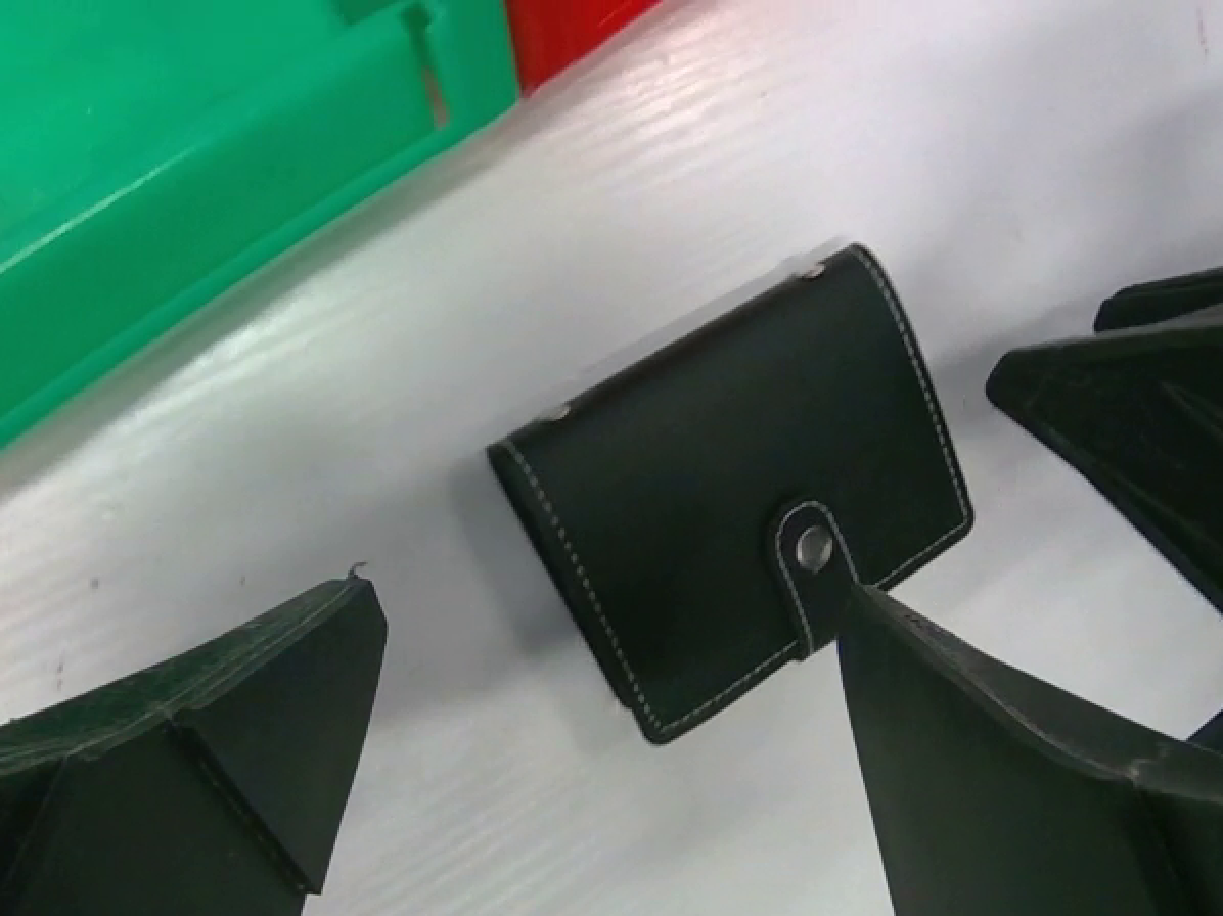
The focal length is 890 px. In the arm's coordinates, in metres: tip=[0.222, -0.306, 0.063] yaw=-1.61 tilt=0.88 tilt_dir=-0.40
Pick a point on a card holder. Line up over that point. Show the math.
Card holder: pixel (739, 481)
Spot straight below the gripper: (539, 565)
Gap right in the picture ≈ 0.045 m
Gap up in the picture ≈ 0.017 m
Picture right, in the arm's axes = (cos(yaw), sin(yaw)) = (cos(-1.61), sin(-1.61)) = (-0.039, -0.999)
Picture up, in the arm's axes = (-sin(yaw), cos(yaw)) = (0.999, -0.039)
Move = gap right * picture right + gap up * picture up = 0.045 * (-0.039, -0.999) + 0.017 * (0.999, -0.039) = (0.015, -0.046) m
New position = tip + move = (0.222, -0.306) + (0.015, -0.046) = (0.237, -0.352) m
Length of the move = sqrt(0.015^2 + (-0.046)^2) = 0.048 m
Lined up before the move (within 0.02 m)? 0.048 >= 0.02, so no
